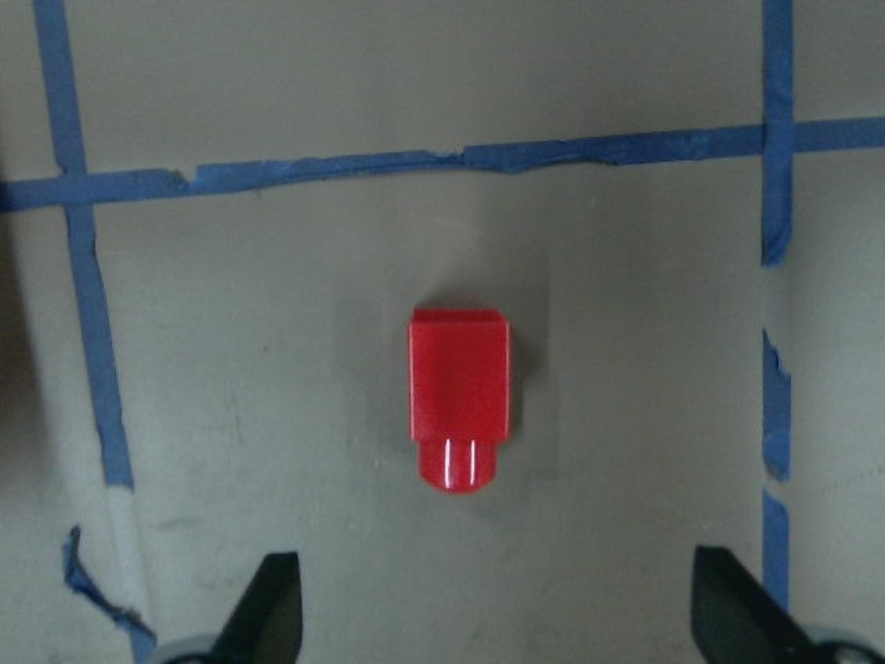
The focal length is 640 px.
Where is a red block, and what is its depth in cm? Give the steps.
Position in the image: (462, 410)
Endpoints: (410, 401), (510, 401)
Apparent size = 510 - 410 = 100 px
Actual size ≈ 3.1 cm
Depth = focal length · actual size / apparent size = 640 · 3.1 / 100 = 19.8 cm
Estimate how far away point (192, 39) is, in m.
0.208
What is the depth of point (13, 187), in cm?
21.4
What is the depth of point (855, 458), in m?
0.234
